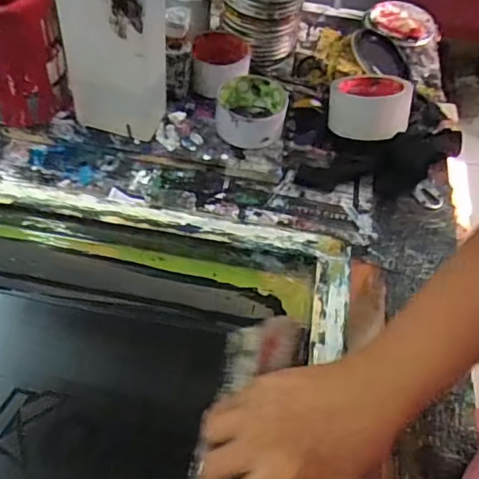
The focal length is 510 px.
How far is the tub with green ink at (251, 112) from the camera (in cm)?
62.7
